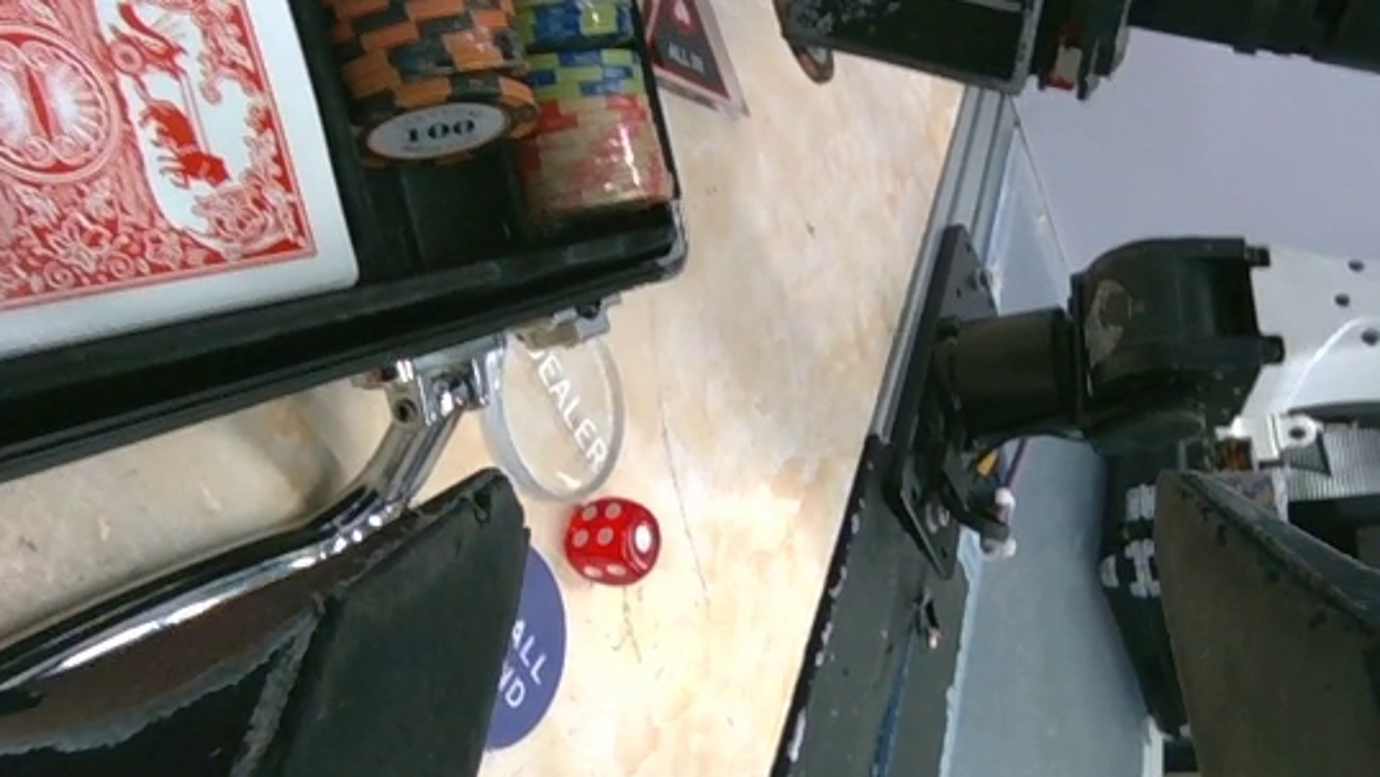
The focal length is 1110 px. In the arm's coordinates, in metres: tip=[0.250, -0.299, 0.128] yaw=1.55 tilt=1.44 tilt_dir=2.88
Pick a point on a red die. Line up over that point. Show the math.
Red die: at (611, 544)
Spot straight below the gripper: (257, 589)
Error right in the image ≈ 0.086 m
Error up in the image ≈ 0.028 m
Image right, in the arm's axes = (cos(yaw), sin(yaw)) = (cos(1.55), sin(1.55)) = (0.021, 1.000)
Image up, in the arm's axes = (-sin(yaw), cos(yaw)) = (-1.000, 0.021)
Move = error right * image right + error up * image up = 0.086 * (0.021, 1.000) + 0.028 * (-1.000, 0.021) = (-0.026, 0.087) m
New position = tip + move = (0.250, -0.299) + (-0.026, 0.087) = (0.224, -0.212) m
Length of the move = sqrt((-0.026)^2 + 0.087^2) = 0.091 m
Lined up before moving (within 0.02 m)? 0.091 >= 0.02, so no
